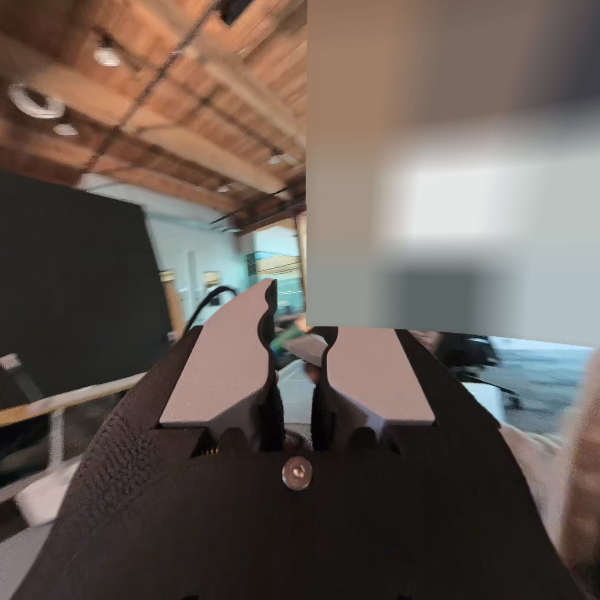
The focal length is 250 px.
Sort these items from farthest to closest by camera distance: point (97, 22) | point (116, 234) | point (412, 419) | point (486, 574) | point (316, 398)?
point (97, 22)
point (116, 234)
point (316, 398)
point (412, 419)
point (486, 574)

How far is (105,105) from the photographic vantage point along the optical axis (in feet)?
8.60

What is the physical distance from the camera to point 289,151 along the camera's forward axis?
13.342 ft

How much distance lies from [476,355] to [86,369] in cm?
231.8

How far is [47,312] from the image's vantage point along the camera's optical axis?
44.0 centimetres

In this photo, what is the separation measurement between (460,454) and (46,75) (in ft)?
12.48

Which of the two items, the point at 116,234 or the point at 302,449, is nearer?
the point at 302,449

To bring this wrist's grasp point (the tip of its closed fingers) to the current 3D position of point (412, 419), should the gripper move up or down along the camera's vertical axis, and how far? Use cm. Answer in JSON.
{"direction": "down", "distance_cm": 3.9}

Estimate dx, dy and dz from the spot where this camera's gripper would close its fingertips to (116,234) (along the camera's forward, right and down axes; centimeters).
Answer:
(44.4, -42.9, -14.4)

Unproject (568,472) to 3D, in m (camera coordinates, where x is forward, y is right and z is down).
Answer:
(0.203, 0.216, 0.138)

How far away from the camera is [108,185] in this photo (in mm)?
4213

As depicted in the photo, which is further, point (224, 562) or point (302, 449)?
point (302, 449)

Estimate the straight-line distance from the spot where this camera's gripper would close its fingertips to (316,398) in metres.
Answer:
0.11

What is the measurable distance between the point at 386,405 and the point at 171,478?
5.1cm

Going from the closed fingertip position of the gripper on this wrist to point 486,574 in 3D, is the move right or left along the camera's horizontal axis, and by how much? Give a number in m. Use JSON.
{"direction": "right", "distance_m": 0.029}

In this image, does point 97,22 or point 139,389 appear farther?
point 97,22

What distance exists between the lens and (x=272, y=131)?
356.7 centimetres

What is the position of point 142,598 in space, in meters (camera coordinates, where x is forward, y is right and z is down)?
(0.036, -0.023, 0.043)

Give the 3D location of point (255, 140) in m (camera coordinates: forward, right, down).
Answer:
(3.735, -0.656, -2.367)

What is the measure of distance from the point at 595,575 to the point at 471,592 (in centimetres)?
28.7

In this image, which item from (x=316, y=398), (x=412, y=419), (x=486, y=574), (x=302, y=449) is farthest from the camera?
(x=302, y=449)

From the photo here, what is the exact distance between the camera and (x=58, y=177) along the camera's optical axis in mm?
4016

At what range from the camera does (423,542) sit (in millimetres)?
41

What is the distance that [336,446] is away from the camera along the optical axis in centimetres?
9.8

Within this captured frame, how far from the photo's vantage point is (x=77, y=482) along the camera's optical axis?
5.2 cm

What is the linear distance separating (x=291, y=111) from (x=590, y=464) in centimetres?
395.1

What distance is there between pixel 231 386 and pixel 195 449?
0.02 meters
